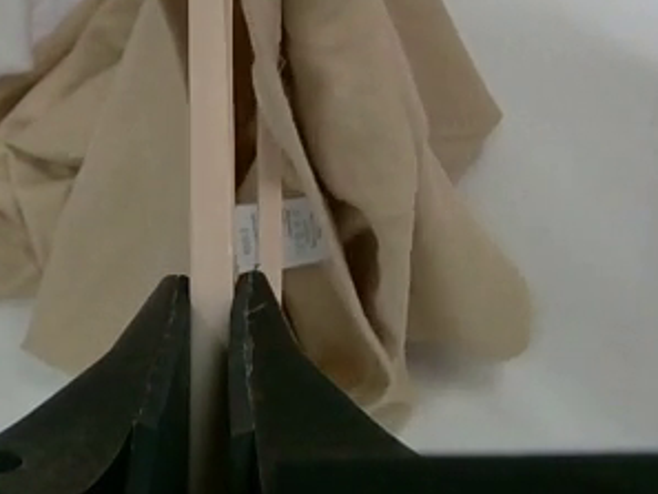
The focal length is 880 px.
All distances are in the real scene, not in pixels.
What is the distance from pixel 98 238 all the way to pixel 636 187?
0.294 metres

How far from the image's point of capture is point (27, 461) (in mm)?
72

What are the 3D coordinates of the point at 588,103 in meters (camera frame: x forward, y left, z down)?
(0.535, -0.154, -0.087)

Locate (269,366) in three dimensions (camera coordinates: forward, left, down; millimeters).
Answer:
(101, 7, 14)

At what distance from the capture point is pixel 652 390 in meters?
0.429

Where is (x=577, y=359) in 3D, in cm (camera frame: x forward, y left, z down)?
(43.7, -11.8, 5.3)

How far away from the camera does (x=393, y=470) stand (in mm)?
34

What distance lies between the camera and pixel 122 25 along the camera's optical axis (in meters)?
0.485

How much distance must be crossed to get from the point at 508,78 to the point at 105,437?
1.637 ft

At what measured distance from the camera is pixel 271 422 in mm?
85

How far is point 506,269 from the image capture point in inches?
16.72

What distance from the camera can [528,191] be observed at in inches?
19.50

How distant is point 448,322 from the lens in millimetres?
414

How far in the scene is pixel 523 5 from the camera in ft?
1.926
